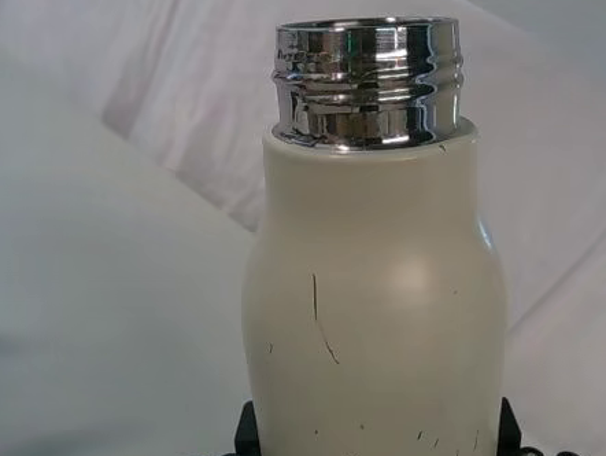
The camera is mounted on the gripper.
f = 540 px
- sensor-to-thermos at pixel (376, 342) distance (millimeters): 115
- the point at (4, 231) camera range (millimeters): 429
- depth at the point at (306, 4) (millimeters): 583
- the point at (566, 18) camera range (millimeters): 651
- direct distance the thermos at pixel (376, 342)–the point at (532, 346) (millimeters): 472
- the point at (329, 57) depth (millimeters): 107
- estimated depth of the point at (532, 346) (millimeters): 524
